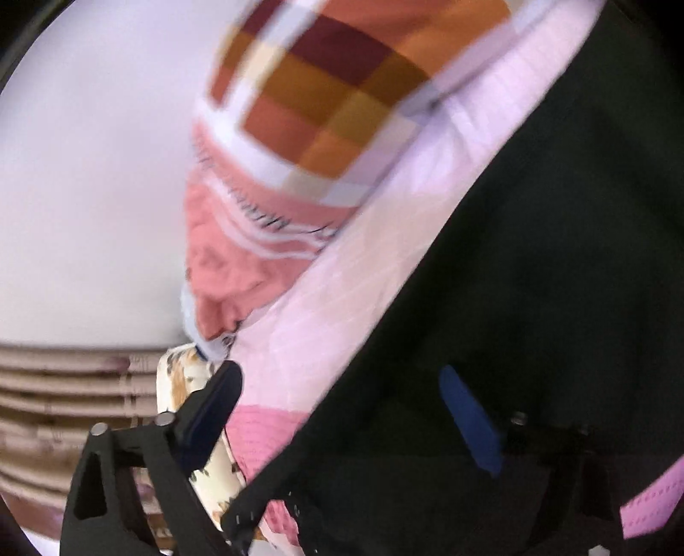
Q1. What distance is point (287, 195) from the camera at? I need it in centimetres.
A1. About 18.1 cm.

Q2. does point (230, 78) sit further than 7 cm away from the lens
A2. Yes.

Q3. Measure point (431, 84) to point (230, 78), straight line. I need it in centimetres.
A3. About 13.5 cm.

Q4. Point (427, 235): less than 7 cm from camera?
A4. No.

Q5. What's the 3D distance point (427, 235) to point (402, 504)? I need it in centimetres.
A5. About 18.9 cm.

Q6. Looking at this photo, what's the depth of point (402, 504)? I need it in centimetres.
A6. About 14.1 cm.

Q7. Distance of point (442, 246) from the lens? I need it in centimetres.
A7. About 12.8 cm.

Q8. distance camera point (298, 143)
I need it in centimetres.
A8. About 14.6 cm.

